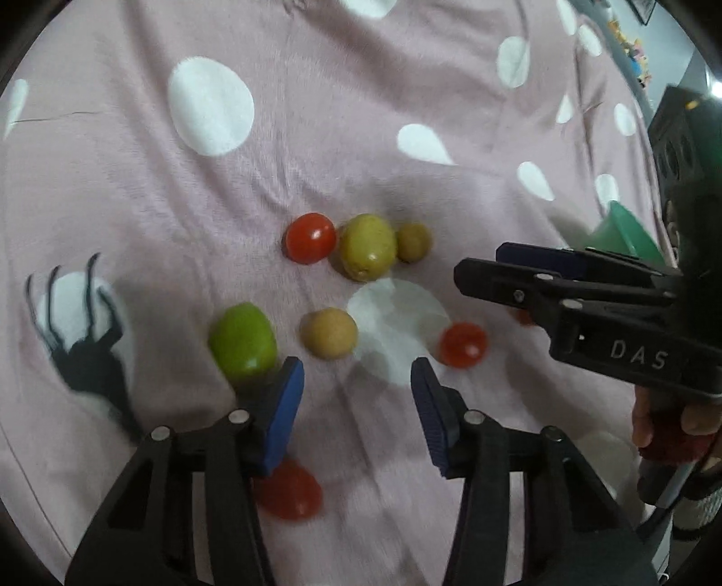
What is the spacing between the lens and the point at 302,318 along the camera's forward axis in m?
0.155

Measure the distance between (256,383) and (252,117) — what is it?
0.516 ft

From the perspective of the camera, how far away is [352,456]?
121 millimetres

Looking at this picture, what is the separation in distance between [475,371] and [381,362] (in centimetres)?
6.1

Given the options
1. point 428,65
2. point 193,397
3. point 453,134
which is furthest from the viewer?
point 453,134

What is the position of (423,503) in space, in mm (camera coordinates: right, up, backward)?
(32, -107, -110)

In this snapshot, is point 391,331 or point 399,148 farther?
point 399,148

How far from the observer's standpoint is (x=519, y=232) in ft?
0.690

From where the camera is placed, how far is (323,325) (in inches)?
5.42

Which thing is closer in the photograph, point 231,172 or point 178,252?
point 178,252

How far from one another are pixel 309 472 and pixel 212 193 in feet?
0.524

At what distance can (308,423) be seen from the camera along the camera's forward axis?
0.412ft

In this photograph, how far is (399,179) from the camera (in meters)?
0.193

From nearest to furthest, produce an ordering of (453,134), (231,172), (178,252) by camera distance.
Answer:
(178,252) < (231,172) < (453,134)

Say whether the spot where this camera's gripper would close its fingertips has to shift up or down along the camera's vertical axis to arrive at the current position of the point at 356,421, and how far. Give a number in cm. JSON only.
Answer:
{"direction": "down", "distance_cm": 2.9}

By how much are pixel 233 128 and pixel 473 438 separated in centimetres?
19.2

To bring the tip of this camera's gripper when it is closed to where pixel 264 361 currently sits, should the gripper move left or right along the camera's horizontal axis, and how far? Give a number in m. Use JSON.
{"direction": "left", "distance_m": 0.044}

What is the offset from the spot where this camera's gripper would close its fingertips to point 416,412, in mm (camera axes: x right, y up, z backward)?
(30, -29, -8)

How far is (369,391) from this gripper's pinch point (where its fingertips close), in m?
0.020

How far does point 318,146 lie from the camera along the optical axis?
170mm

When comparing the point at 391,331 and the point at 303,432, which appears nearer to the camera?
the point at 303,432

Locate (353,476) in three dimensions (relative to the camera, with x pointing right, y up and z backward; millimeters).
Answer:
(-4, -89, -115)

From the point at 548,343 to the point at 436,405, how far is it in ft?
0.492

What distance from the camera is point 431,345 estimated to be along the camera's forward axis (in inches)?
6.36

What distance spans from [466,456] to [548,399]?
0.450 ft

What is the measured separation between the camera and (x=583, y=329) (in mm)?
62

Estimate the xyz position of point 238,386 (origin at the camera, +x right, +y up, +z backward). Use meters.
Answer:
(-0.056, -0.041, -0.112)
